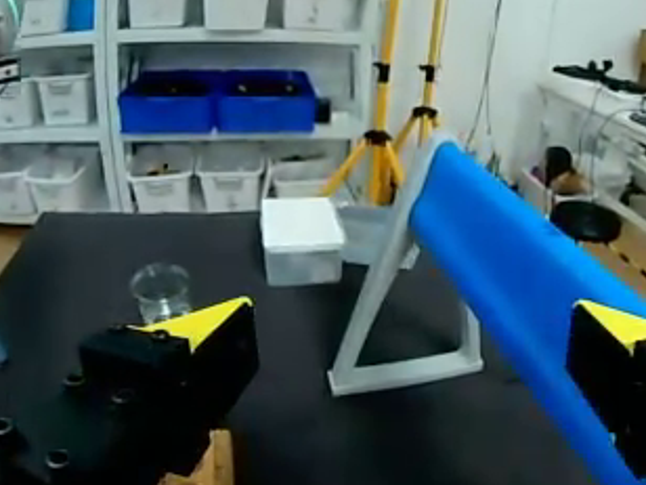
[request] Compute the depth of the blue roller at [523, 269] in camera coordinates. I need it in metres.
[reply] 0.21
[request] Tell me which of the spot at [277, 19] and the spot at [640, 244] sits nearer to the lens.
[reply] spot at [277, 19]
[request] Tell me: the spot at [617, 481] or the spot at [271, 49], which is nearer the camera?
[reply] spot at [617, 481]
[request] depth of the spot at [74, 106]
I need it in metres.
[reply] 1.73
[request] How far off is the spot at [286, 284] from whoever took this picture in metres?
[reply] 0.59
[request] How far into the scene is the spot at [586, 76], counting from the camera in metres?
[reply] 1.85
